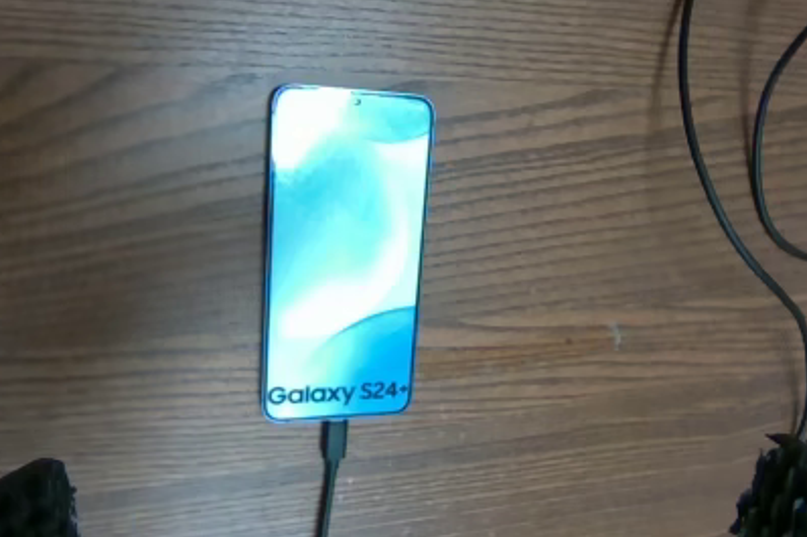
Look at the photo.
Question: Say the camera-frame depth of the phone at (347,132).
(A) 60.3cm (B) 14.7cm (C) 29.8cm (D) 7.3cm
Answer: C

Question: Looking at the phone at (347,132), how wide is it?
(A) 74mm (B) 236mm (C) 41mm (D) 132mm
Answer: A

